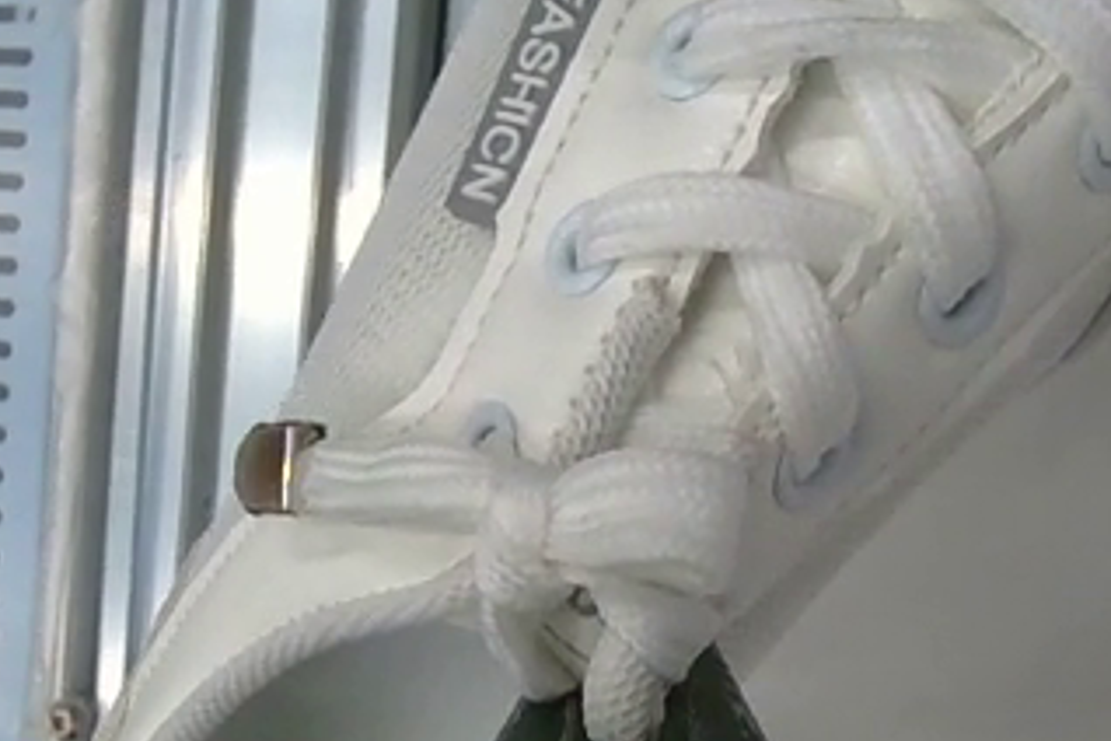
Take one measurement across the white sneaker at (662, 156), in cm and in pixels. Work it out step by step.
Real span ≈ 6.7 cm
Edges: (472, 20), (1001, 398)
Span in pixels = sqrt((1001 - 472)^2 + (398 - 20)^2) = 650 px
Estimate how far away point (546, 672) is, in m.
0.121
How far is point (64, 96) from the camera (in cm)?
35.2
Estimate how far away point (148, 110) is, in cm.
34.7
